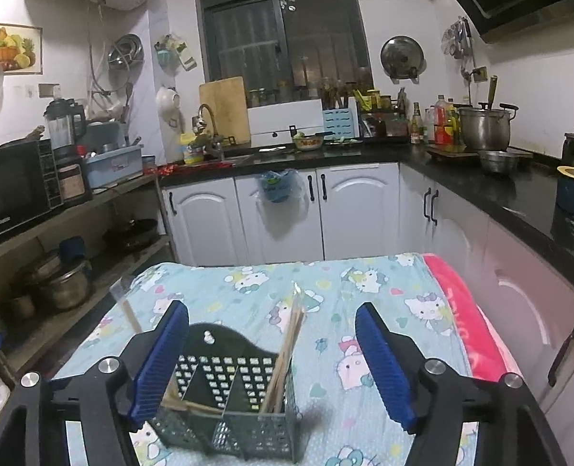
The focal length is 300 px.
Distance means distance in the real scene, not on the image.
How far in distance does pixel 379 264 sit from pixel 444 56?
1.721 metres

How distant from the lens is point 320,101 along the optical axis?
1.784 meters

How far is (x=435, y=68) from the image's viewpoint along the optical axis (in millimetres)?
1549

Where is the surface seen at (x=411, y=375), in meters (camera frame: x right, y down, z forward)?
(0.037, 0.041, 0.073)

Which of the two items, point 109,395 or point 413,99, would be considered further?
point 413,99

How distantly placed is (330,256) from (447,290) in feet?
3.393

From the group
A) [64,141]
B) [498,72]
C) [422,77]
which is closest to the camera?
[64,141]

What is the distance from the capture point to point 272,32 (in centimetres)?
177.7

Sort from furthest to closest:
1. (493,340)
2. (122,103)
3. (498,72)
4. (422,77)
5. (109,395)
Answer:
1. (422,77)
2. (122,103)
3. (498,72)
4. (493,340)
5. (109,395)

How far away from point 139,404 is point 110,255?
1.548 m

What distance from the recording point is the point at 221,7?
67.70 inches

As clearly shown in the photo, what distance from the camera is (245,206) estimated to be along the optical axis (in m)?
1.502

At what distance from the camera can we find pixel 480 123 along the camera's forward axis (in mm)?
865

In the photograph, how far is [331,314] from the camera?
1.735 feet

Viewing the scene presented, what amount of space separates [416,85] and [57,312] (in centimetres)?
228.9

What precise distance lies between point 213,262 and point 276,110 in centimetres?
106.9

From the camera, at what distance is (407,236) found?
4.332 feet

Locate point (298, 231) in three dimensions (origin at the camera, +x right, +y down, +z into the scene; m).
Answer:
(0.057, -0.009, 1.525)

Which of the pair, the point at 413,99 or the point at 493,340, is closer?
the point at 493,340

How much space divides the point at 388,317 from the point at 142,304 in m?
0.548

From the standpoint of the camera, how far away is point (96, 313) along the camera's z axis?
1.027 metres

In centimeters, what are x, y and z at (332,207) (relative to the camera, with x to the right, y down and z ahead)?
(22.5, -12.5, 145.2)

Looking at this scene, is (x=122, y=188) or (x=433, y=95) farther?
(x=433, y=95)
